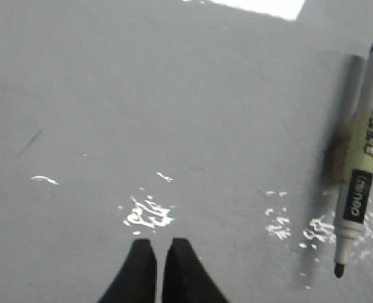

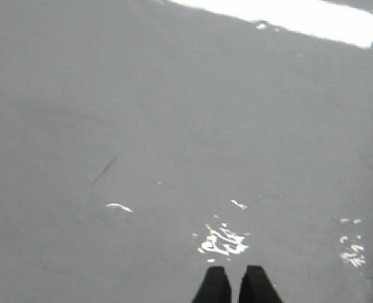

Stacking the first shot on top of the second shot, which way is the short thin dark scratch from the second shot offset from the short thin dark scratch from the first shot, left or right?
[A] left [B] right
B
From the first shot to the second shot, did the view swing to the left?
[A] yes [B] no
A
